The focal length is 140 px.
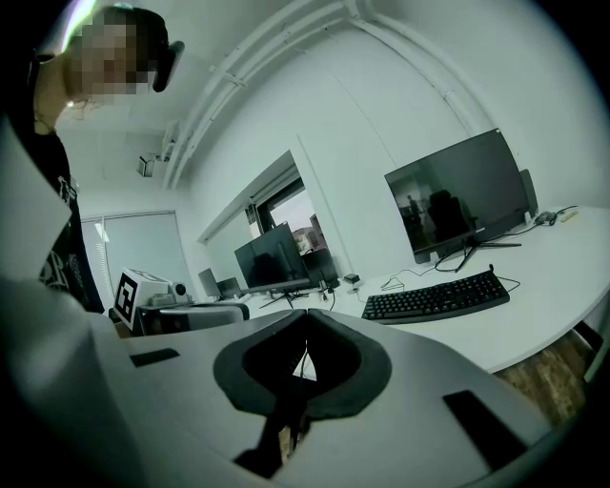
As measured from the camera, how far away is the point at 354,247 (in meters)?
0.89

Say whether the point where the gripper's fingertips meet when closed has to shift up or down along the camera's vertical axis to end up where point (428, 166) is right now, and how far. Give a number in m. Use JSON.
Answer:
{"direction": "up", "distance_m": 0.352}

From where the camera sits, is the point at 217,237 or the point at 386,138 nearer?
the point at 386,138

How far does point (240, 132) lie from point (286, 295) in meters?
1.72

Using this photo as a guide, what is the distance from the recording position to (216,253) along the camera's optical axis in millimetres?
2137

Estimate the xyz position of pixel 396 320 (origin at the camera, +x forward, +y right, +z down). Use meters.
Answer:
(0.352, 0.263, 0.240)

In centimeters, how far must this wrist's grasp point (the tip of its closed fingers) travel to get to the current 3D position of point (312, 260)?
82.5

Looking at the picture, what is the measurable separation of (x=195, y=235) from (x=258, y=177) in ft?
6.14

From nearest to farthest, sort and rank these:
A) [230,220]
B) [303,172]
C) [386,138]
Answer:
[386,138], [303,172], [230,220]

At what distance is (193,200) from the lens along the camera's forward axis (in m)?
2.15

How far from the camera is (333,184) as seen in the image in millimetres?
908

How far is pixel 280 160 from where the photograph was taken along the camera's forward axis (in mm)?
1117

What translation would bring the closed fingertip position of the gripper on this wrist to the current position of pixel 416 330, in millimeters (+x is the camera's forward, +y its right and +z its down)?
(181, 299, 188)

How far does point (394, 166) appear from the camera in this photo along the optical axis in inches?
27.99

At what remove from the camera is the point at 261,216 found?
1589 mm

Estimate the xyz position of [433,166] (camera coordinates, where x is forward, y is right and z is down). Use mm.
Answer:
(444, 522, -298)

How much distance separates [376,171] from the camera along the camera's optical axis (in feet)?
2.51

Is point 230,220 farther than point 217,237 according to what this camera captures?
No

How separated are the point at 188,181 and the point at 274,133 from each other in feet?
7.75

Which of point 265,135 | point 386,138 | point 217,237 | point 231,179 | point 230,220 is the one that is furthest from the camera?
point 217,237

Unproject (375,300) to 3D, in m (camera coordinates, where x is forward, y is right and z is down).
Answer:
(0.474, 0.250, 0.225)

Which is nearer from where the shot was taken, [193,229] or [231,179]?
[231,179]

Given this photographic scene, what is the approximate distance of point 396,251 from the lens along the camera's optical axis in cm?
76.1

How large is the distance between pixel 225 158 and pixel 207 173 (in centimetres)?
54.8

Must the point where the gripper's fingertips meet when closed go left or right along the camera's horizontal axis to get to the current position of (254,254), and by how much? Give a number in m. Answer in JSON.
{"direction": "left", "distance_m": 0.362}

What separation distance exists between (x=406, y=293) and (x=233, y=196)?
165.6 centimetres

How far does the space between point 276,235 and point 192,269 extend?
2.19 metres
